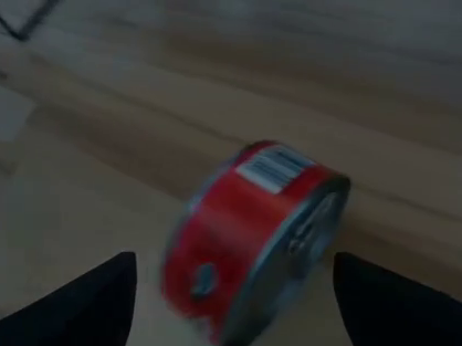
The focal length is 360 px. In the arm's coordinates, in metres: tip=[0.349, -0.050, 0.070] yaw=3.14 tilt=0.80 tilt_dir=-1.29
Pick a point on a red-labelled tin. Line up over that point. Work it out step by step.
Red-labelled tin: at (255, 245)
Going straight down, the gripper lands at: (242, 265)
Error right in the image ≈ 0.005 m
Error up in the image ≈ 0.005 m
Image right, in the arm's axes = (cos(yaw), sin(yaw)) = (cos(3.14), sin(3.14)) = (-1.000, 0.002)
Image up, in the arm's axes = (-sin(yaw), cos(yaw)) = (-0.002, -1.000)
Move = error right × image right + error up × image up = 0.005 × (-1.000, 0.002) + 0.005 × (-0.002, -1.000) = (-0.005, -0.005) m
Goal = tip + move = (0.349, -0.050) + (-0.005, -0.005) = (0.344, -0.055) m
Length of the move = √((-0.005)² + (-0.005)²) = 0.007 m
Lined up already (within 0.02 m)? 0.007 < 0.02, so yes
